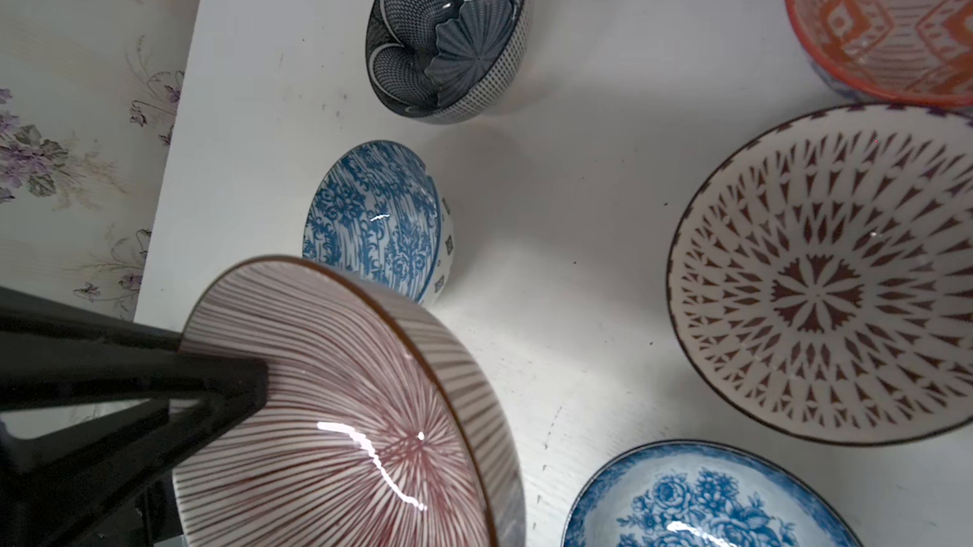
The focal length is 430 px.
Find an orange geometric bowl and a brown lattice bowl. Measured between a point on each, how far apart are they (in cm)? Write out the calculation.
Orange geometric bowl: pixel (934, 21), depth: about 17.8 cm
Brown lattice bowl: pixel (869, 278), depth: about 17.8 cm
Offset in the image plane: about 10.4 cm
Depth offset = 17.8 - 17.8 = 0.0 cm
Total distance = sqrt(offset in the image plane^2 + depth offset^2) = sqrt(10.4^2 + 0.0^2) = 10.4 cm
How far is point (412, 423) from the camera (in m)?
0.140
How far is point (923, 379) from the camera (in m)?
0.154
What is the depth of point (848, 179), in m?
0.172
